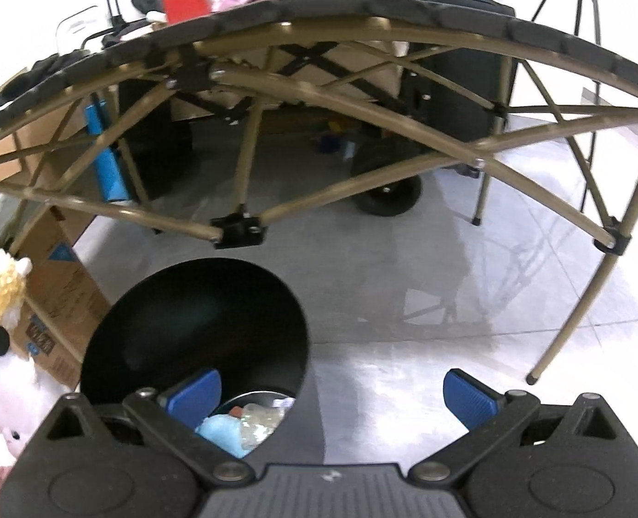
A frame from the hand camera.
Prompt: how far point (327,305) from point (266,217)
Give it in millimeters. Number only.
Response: 359

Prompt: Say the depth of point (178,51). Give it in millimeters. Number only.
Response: 187

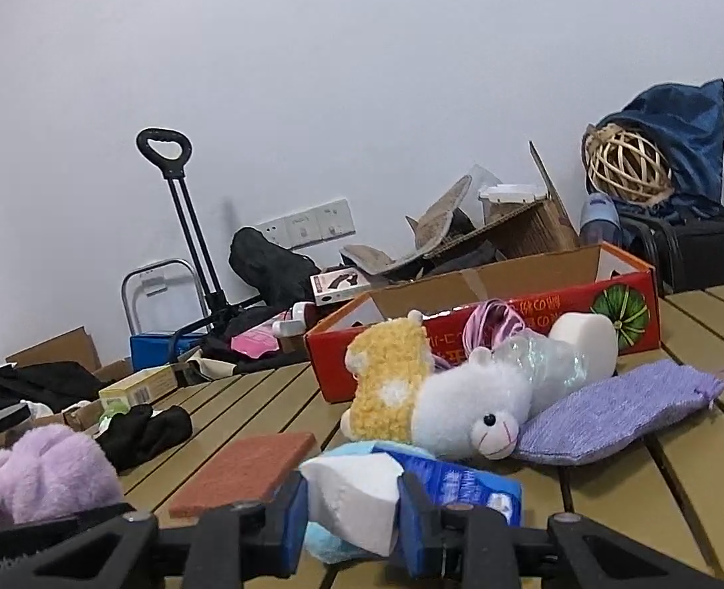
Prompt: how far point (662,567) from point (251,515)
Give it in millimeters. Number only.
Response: 79

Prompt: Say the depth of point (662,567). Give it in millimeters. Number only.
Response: 61

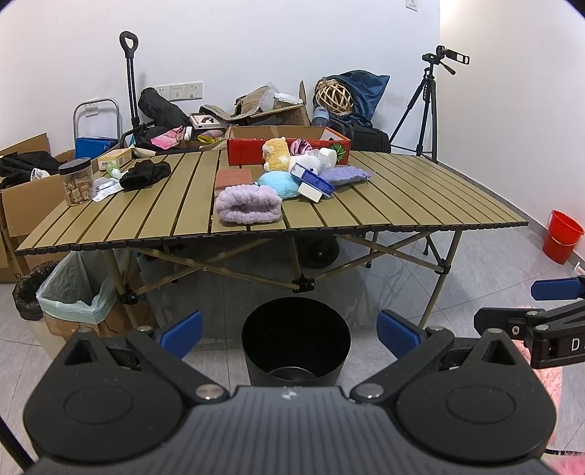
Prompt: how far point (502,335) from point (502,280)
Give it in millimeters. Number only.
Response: 1455

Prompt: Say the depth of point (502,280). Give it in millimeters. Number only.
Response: 1095

